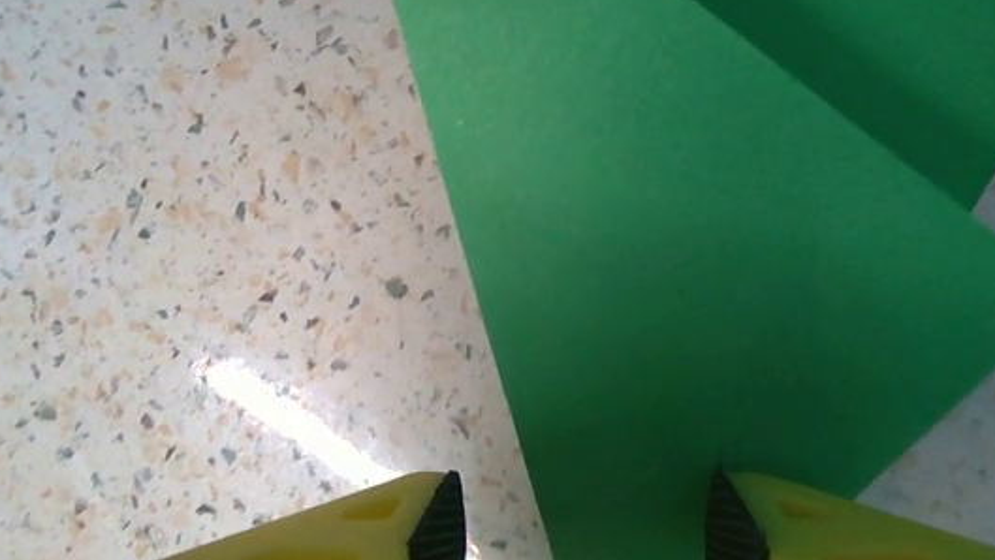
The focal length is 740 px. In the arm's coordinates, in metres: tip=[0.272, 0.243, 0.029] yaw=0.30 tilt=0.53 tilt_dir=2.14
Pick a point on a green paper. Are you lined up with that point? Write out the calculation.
Green paper: at (719, 280)
Where the gripper would land: (601, 476)
Offset right in the image ≈ 0.018 m
Offset up in the image ≈ 0.029 m
Image right, in the arm's axes = (cos(yaw), sin(yaw)) = (cos(0.30), sin(0.30)) = (0.955, 0.296)
Image up, in the arm's axes = (-sin(yaw), cos(yaw)) = (-0.296, 0.955)
Move = offset right × image right + offset up × image up = 0.018 × (0.955, 0.296) + 0.029 × (-0.296, 0.955) = (0.009, 0.033) m
Goal = tip + move = (0.272, 0.243) + (0.009, 0.033) = (0.281, 0.276) m
Distance to move = √(0.009² + 0.033²) = 0.034 m
Lined up (within 0.02 m)? 0.034 ≥ 0.02, so no
